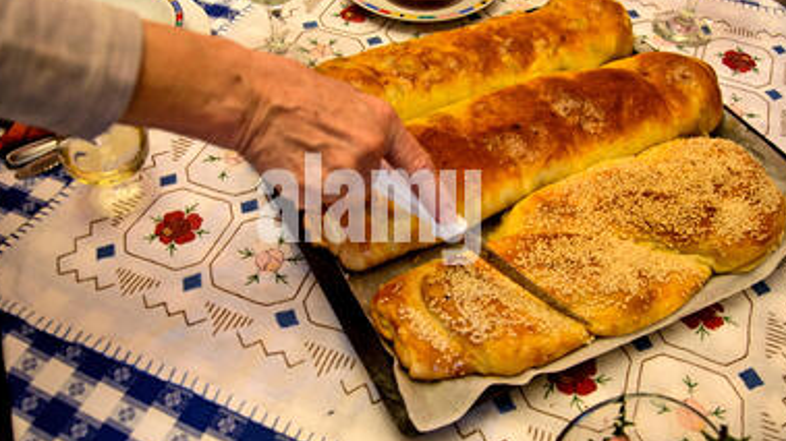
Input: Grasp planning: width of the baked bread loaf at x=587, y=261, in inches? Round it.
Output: 5 in.
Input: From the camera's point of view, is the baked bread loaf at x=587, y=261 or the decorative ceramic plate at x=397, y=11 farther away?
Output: The decorative ceramic plate.
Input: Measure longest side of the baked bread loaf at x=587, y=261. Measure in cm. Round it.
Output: 34 cm.
